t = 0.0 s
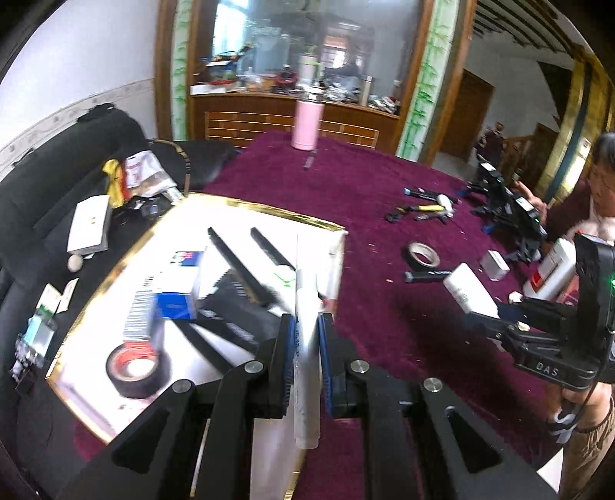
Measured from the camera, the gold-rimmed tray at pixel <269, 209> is 31 cm away.
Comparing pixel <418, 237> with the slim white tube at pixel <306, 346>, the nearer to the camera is the slim white tube at pixel <306, 346>.
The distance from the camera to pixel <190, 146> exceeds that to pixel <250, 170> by 60 cm.
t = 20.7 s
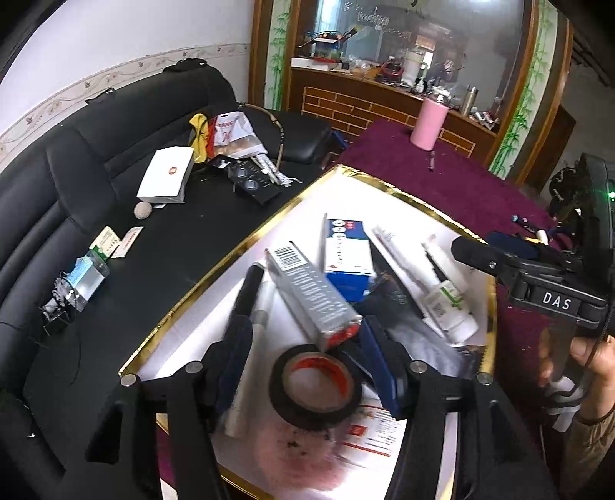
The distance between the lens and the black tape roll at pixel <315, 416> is 11 cm.
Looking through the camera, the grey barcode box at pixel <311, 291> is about 16 cm away.
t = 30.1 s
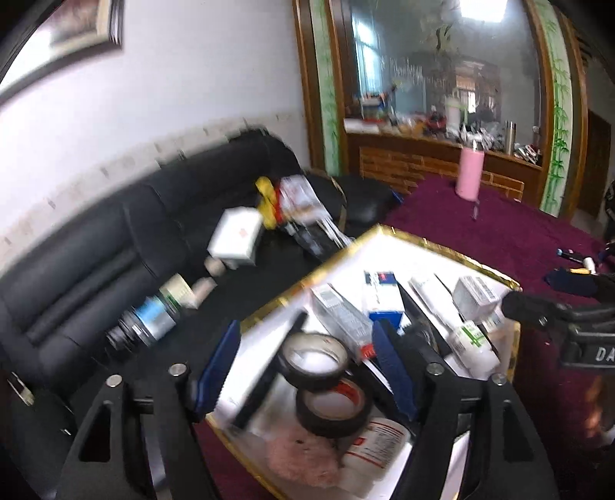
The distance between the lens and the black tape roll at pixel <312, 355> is 19 cm.
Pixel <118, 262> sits 66 cm from the camera.
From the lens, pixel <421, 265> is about 30 cm away.
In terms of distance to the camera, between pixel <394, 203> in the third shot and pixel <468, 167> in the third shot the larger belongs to pixel <394, 203> in the third shot.
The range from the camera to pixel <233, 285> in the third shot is 84 cm.
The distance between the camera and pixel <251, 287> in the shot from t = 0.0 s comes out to 24 cm.
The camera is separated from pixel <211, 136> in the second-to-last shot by 88 cm.
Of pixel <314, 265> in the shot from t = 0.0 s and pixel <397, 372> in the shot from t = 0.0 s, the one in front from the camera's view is pixel <314, 265> in the shot from t = 0.0 s.
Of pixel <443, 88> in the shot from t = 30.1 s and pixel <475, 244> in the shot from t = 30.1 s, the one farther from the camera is pixel <443, 88> in the shot from t = 30.1 s.
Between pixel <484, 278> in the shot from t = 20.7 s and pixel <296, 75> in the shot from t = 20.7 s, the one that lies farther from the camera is pixel <296, 75> in the shot from t = 20.7 s.
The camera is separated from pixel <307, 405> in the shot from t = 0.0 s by 10 cm.
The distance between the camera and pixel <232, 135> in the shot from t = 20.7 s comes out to 90 cm.
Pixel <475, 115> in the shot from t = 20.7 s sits 85 cm from the camera.
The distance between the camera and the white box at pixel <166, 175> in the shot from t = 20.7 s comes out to 70 cm.
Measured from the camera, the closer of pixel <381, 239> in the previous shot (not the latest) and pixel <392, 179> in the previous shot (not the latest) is pixel <381, 239> in the previous shot (not the latest).
